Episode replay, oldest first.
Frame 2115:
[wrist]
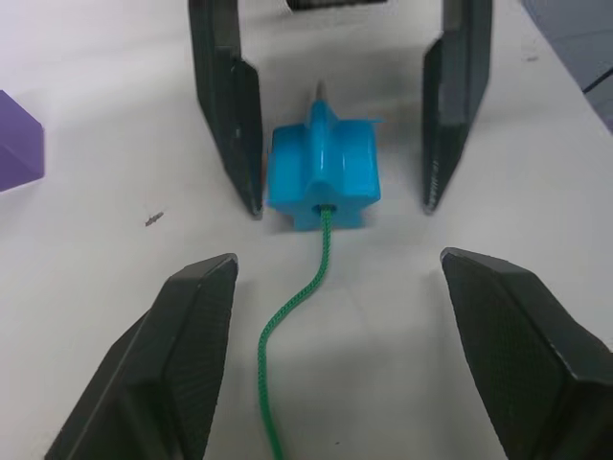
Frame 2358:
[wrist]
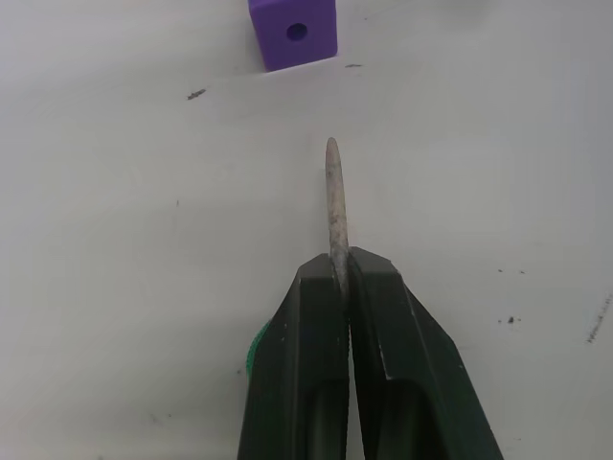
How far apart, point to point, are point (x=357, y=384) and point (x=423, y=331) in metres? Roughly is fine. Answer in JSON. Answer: {"value_m": 0.02}
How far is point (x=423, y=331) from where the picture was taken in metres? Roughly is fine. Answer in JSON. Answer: {"value_m": 0.07}
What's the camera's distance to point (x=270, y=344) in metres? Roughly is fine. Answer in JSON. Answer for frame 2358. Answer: {"value_m": 0.07}
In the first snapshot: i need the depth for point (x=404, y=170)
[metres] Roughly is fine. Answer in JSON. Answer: {"value_m": 0.13}
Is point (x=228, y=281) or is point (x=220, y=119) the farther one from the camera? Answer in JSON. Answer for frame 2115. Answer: {"value": "point (x=220, y=119)"}
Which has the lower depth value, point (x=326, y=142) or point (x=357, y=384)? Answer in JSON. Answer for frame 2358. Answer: {"value": "point (x=357, y=384)"}
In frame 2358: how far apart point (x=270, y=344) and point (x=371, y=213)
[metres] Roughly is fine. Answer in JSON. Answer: {"value_m": 0.06}
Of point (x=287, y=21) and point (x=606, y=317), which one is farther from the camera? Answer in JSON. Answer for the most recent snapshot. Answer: {"value": "point (x=287, y=21)"}
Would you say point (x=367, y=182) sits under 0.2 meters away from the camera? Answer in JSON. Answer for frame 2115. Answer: {"value": true}
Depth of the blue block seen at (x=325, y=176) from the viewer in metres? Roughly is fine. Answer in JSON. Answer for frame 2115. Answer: {"value_m": 0.10}
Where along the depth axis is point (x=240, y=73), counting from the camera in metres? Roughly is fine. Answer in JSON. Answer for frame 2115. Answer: {"value_m": 0.12}
